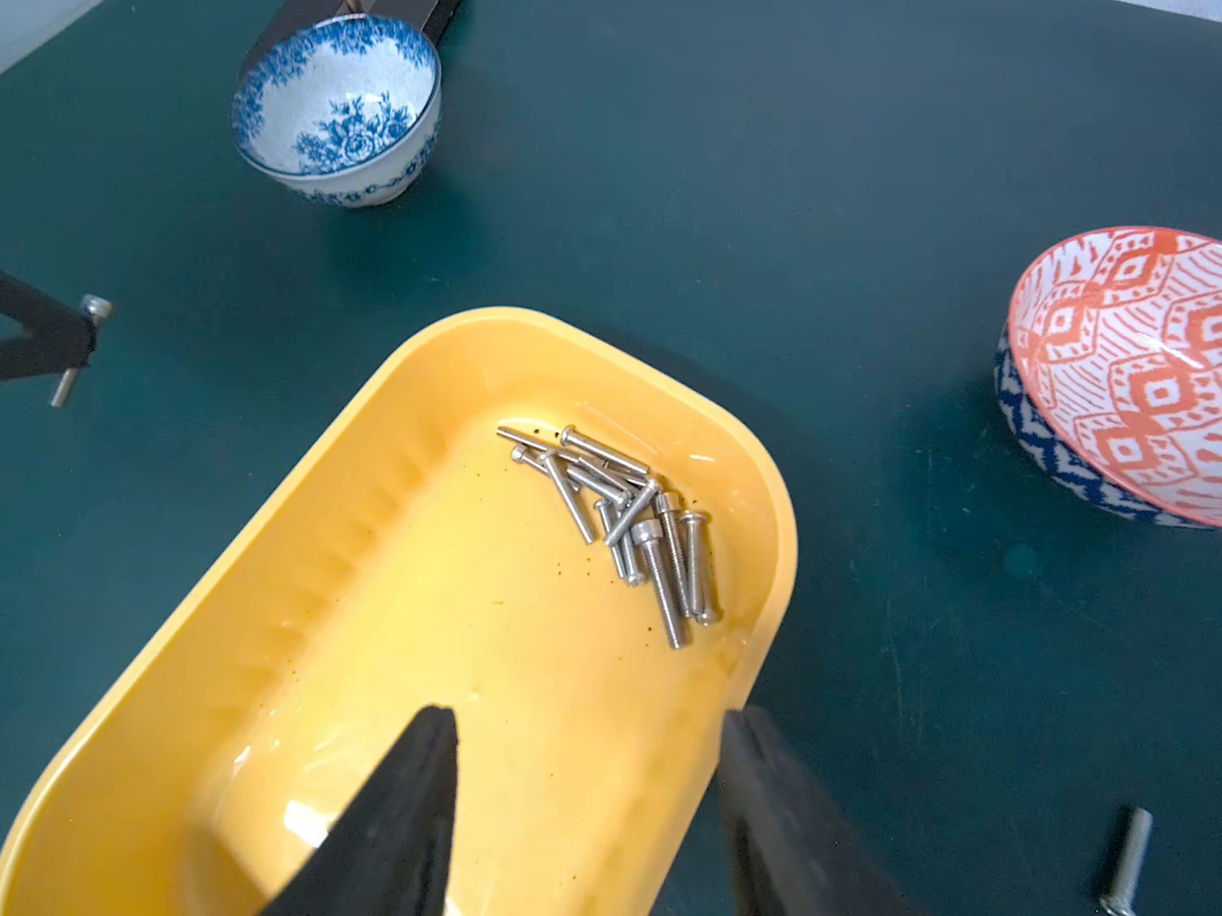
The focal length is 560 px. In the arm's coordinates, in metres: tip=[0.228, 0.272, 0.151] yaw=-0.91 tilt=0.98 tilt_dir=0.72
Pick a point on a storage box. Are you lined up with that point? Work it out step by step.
Storage box: at (382, 611)
Going straight down, the gripper lands at: (604, 756)
Offset right in the picture ~ -0.095 m
Offset up in the picture ~ 0.051 m
Picture right, in the arm's axes = (cos(yaw), sin(yaw)) = (cos(-0.91), sin(-0.91)) = (0.614, -0.790)
Picture up, in the arm's axes = (-sin(yaw), cos(yaw)) = (0.790, 0.614)
Move = offset right * picture right + offset up * picture up = -0.095 * (0.614, -0.790) + 0.051 * (0.790, 0.614) = (-0.018, 0.106) m
New position = tip + move = (0.228, 0.272) + (-0.018, 0.106) = (0.210, 0.378) m
Distance to move = sqrt((-0.018)**2 + 0.106**2) = 0.108 m
Lined up (within 0.02 m)? 0.108 >= 0.02, so no
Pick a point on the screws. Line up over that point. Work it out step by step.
Screws: at (624, 514)
Going straight down, the gripper lands at: (604, 756)
Offset right in the picture ~ 0.012 m
Offset up in the picture ~ 0.087 m
Picture right, in the arm's axes = (cos(yaw), sin(yaw)) = (cos(-0.91), sin(-0.91)) = (0.614, -0.790)
Picture up, in the arm's axes = (-sin(yaw), cos(yaw)) = (0.790, 0.614)
Move = offset right * picture right + offset up * picture up = 0.012 * (0.614, -0.790) + 0.087 * (0.790, 0.614) = (0.076, 0.044) m
New position = tip + move = (0.228, 0.272) + (0.076, 0.044) = (0.304, 0.316) m
Distance to move = sqrt(0.076**2 + 0.044**2) = 0.088 m
Lined up to begin with (within 0.02 m)? 0.088 >= 0.02, so no
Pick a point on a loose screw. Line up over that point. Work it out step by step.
Loose screw: at (1128, 862)
Going straight down, the gripper lands at: (604, 756)
Offset right in the picture ~ 0.176 m
Offset up in the picture ~ -0.029 m
Picture right, in the arm's axes = (cos(yaw), sin(yaw)) = (cos(-0.91), sin(-0.91)) = (0.614, -0.790)
Picture up, in the arm's axes = (-sin(yaw), cos(yaw)) = (0.790, 0.614)
Move = offset right * picture right + offset up * picture up = 0.176 * (0.614, -0.790) + (-0.029) * (0.790, 0.614) = (0.085, -0.157) m
New position = tip + move = (0.228, 0.272) + (0.085, -0.157) = (0.313, 0.115) m
Distance to move = sqrt(0.085**2 + (-0.157)**2) = 0.179 m
Lined up to begin with (within 0.02 m)? 0.179 >= 0.02, so no
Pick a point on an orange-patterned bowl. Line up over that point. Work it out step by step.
Orange-patterned bowl: at (1190, 376)
Going straight down, the gripper lands at: (604, 756)
Offset right in the picture ~ 0.256 m
Offset up in the picture ~ 0.134 m
Picture right, in the arm's axes = (cos(yaw), sin(yaw)) = (cos(-0.91), sin(-0.91)) = (0.614, -0.790)
Picture up, in the arm's axes = (-sin(yaw), cos(yaw)) = (0.790, 0.614)
Move = offset right * picture right + offset up * picture up = 0.256 * (0.614, -0.790) + 0.134 * (0.790, 0.614) = (0.263, -0.120) m
New position = tip + move = (0.228, 0.272) + (0.263, -0.120) = (0.491, 0.152) m
Distance to move = sqrt(0.263**2 + (-0.120)**2) = 0.289 m
Lined up to begin with (within 0.02 m)? 0.289 >= 0.02, so no
